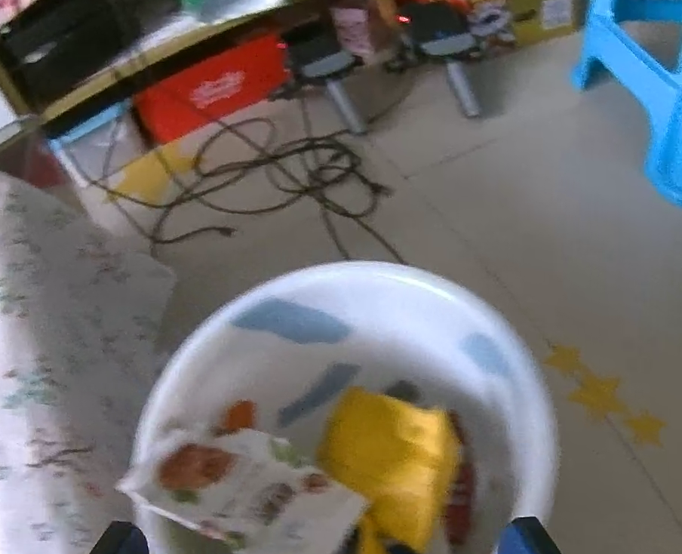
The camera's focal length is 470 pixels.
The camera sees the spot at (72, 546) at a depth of 0.19 m.
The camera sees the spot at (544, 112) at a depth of 0.76 m.
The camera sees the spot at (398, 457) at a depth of 0.25 m.
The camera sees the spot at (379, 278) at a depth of 0.26 m.
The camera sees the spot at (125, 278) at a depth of 0.46 m.
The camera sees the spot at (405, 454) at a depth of 0.25 m.
